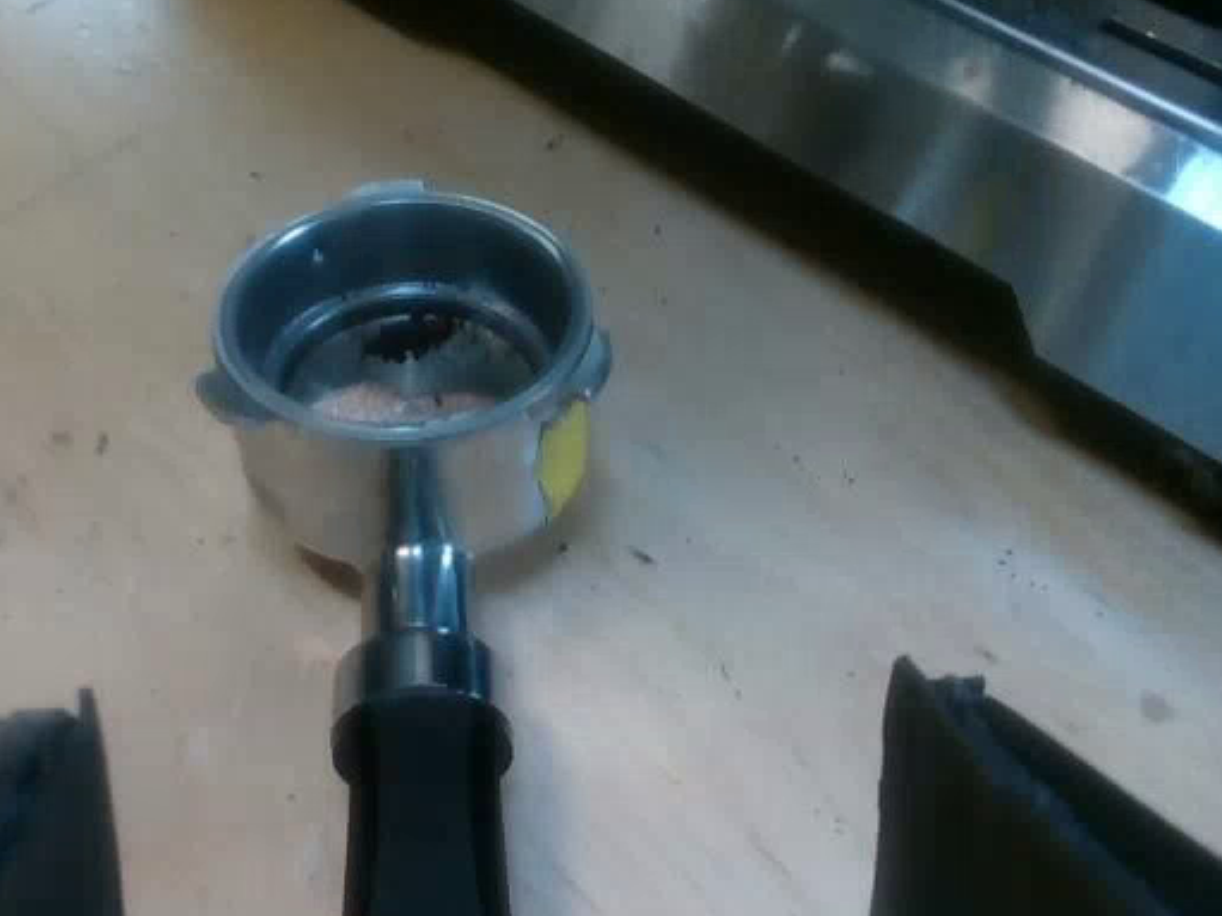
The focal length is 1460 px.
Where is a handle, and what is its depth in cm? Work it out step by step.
Pixel: (419, 754)
Edge pixels: (347, 870), (503, 870)
Apparent size = 503 − 347 = 156 px
Actual size ≈ 2.0 cm
Distance = focal length × actual size / apparent size = 1460 × 2.0 / 156 = 18.7 cm
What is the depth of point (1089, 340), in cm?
24.8
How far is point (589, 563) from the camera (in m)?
0.248
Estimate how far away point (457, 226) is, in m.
0.246
